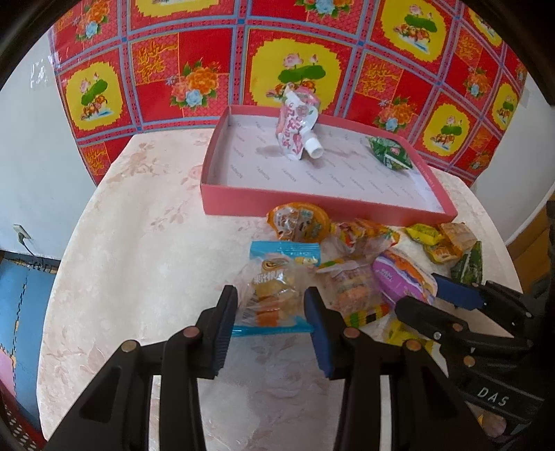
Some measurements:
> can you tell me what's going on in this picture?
a black gripper is reaching toward small, colorful wrapped packets on a pale tabletop, next to a pink-rimmed white bin and a bright floral patterned backdrop.
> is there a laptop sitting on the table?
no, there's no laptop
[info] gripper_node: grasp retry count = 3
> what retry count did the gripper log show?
the log showed a grasp retry count of 3.
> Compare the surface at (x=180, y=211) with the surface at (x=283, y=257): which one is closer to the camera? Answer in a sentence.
Of the surface at (x=180, y=211) and the surface at (x=283, y=257), the one in front from the camera's view is the surface at (x=283, y=257).
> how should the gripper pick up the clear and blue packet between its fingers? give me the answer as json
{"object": "clear and blue packet", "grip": "pinch gently from both sides", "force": "light", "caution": "avoid crushing the contents or dragging the nearby packets"}
